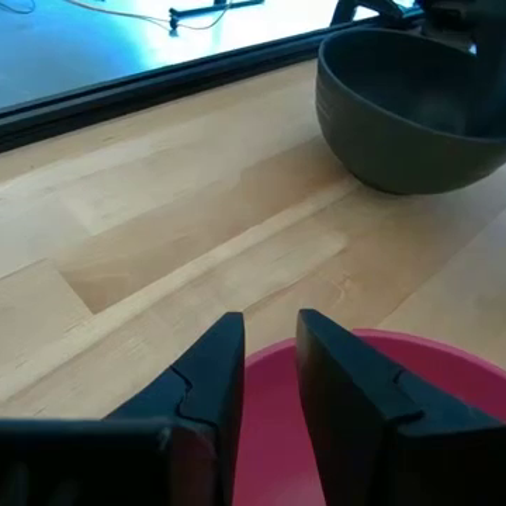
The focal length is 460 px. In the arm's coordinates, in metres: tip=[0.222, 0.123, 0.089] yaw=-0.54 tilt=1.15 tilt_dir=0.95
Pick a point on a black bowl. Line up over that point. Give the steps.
Black bowl: pixel (394, 76)
Where the gripper would land: (198, 490)
Gap right in the image ≈ 0.137 m
Gap up in the image ≈ 0.302 m
Image right, in the arm's axes = (cos(yaw), sin(yaw)) = (cos(-0.54), sin(-0.54)) = (0.858, -0.514)
Image up, in the arm's axes = (-sin(yaw), cos(yaw)) = (0.514, 0.858)
Move = gap right × image right + gap up × image up = 0.137 × (0.858, -0.514) + 0.302 × (0.514, 0.858) = (0.273, 0.189) m
Target = tip + move = (0.222, 0.123) + (0.273, 0.189) = (0.495, 0.312) m
Distance to move = √(0.273² + 0.189²) = 0.332 m
Lined up before the move (within 0.02 m)? 0.332 ≥ 0.02, so no
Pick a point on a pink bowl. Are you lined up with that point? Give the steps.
Pink bowl: pixel (276, 479)
Where the gripper would land: (198, 490)
Gap right in the image ≈ 0.025 m
Gap up in the image ≈ -0.003 m
Image right, in the arm's axes = (cos(yaw), sin(yaw)) = (cos(-0.54), sin(-0.54)) = (0.858, -0.514)
Image up, in the arm's axes = (-sin(yaw), cos(yaw)) = (0.514, 0.858)
Move = gap right × image right + gap up × image up = 0.025 × (0.858, -0.514) + (-0.003) × (0.514, 0.858) = (0.020, -0.015) m
Target = tip + move = (0.222, 0.123) + (0.020, -0.015) = (0.242, 0.108) m
Distance to move = √(0.020² + (-0.015)²) = 0.025 m
Lined up (within 0.02 m)? 0.025 ≥ 0.02, so no
